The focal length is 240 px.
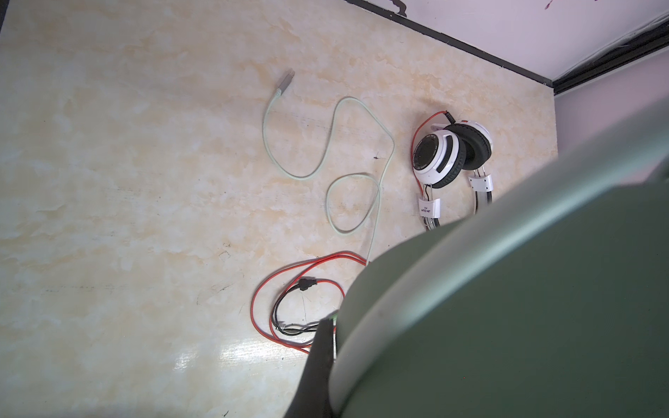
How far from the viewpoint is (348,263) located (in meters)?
0.42

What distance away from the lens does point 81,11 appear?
0.32 m

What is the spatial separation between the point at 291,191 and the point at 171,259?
0.629ft

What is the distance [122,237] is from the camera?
12.51 inches

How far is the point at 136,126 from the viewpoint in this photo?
0.33 meters

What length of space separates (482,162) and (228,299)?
0.50 meters

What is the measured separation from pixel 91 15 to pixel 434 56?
0.60m

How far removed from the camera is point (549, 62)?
640 millimetres

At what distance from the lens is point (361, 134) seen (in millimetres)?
447

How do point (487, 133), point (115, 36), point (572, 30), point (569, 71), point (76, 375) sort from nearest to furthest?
point (76, 375), point (115, 36), point (487, 133), point (572, 30), point (569, 71)

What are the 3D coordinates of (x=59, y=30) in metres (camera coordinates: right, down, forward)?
(-0.365, -0.221, 0.308)

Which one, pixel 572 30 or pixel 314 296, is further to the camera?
pixel 572 30

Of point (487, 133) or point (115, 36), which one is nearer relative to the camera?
point (115, 36)

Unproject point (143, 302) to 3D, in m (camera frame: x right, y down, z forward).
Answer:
(-0.254, 0.115, 0.322)

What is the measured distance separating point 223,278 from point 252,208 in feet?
0.34

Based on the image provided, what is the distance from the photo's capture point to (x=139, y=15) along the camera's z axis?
33.9 cm

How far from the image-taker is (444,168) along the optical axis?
40.0 centimetres

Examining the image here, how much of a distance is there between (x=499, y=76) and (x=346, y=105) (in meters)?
0.45

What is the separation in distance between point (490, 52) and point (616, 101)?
33.8 centimetres

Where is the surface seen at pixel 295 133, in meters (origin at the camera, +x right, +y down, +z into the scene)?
(-0.066, -0.123, 0.405)

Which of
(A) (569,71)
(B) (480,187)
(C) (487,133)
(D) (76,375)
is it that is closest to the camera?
(D) (76,375)

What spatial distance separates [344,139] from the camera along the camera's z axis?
43.4 cm
